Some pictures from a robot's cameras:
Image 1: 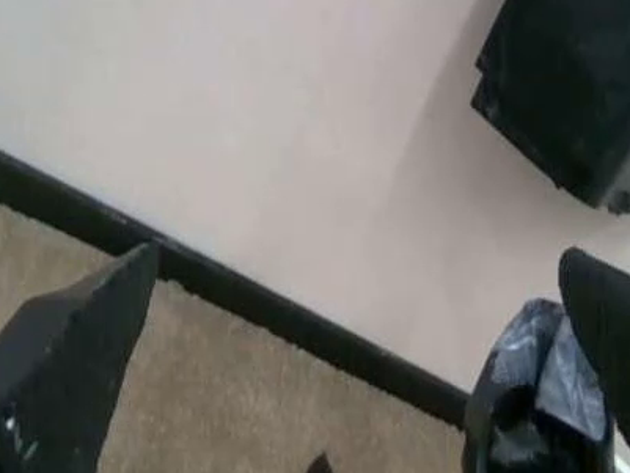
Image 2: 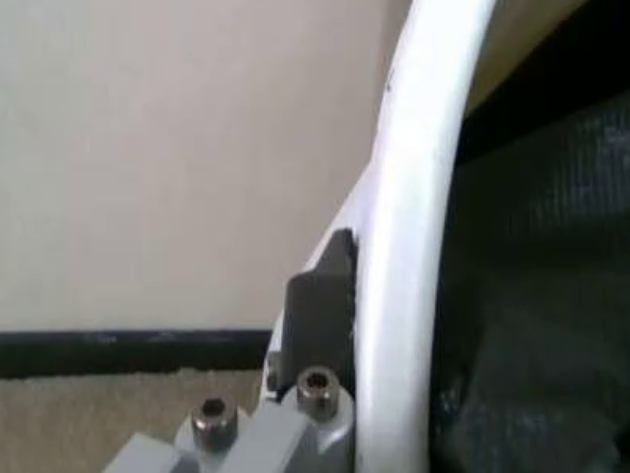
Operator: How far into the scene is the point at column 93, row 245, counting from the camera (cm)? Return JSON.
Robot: {"estimate_cm": 49.1}
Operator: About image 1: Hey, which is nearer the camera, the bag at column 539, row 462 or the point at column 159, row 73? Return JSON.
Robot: {"estimate": "bag at column 539, row 462"}
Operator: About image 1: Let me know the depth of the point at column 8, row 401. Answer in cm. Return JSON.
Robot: {"estimate_cm": 7.1}
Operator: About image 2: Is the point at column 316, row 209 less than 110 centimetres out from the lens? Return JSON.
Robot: {"estimate": true}
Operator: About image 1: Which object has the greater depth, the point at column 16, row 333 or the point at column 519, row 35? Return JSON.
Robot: {"estimate": "point at column 519, row 35"}
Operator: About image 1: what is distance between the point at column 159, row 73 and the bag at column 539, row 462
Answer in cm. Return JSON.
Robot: {"estimate_cm": 42.6}
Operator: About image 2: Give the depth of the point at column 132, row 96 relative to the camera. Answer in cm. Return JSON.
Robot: {"estimate_cm": 41.4}
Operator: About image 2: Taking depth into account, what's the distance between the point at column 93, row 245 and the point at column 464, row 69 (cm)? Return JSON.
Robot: {"estimate_cm": 47.5}
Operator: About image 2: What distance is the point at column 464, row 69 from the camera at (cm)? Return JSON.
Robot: {"estimate_cm": 8.0}
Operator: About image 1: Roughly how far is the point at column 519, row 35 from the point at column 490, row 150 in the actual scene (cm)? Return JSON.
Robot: {"estimate_cm": 14.2}
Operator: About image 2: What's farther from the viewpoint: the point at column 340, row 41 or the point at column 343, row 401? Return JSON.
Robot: {"estimate": "point at column 340, row 41"}
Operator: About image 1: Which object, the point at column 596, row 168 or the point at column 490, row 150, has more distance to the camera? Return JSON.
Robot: {"estimate": "point at column 490, row 150"}
